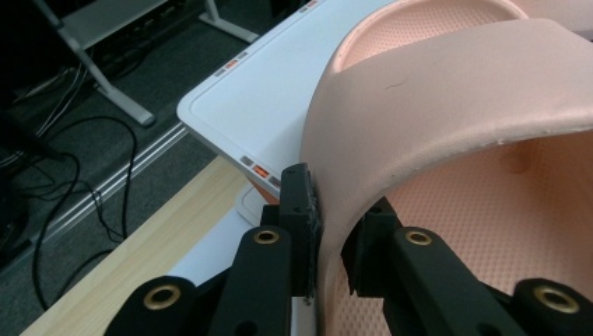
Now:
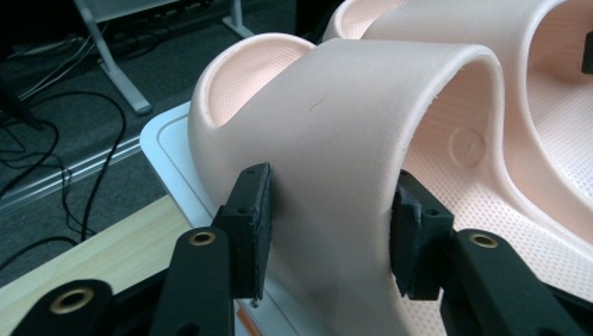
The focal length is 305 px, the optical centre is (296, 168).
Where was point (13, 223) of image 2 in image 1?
[63, 247]
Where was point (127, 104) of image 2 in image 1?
[132, 119]
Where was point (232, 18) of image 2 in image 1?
[208, 14]
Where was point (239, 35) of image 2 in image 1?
[219, 29]
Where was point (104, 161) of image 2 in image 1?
[126, 176]
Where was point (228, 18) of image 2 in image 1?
[204, 15]
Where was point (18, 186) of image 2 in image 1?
[58, 215]
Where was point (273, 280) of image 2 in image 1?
hidden
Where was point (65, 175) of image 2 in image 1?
[95, 196]
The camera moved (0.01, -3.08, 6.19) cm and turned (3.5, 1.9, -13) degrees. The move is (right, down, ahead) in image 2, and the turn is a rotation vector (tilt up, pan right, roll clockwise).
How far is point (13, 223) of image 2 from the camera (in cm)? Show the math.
Same point in image 1: (63, 247)
Lens distortion: small
Corrected for the turn = (63, 247) rotated by (-3.5, -1.9, 13) degrees = (29, 211)
Disparity in x = 29 - 13 = 16 px
Pixels from centre = 29 - 296 = -267 px
Depth = (focal length · move right - pixels from centre · move ahead) / disparity = (305 · 0.01 - (-267) · 6.19) / 16 = (3.05 - (-1652.73)) / 16 = 1655.78 / 16 = 103.5 cm
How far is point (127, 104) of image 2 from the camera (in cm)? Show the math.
Same point in image 1: (132, 119)
Lens distortion: small
Corrected for the turn = (132, 119) rotated by (-3.5, -1.9, 13) degrees = (134, 100)
Disparity in x = 134 - 127 = 7 px, too small to triangulate
Estimated depth ≈ 141.1 cm
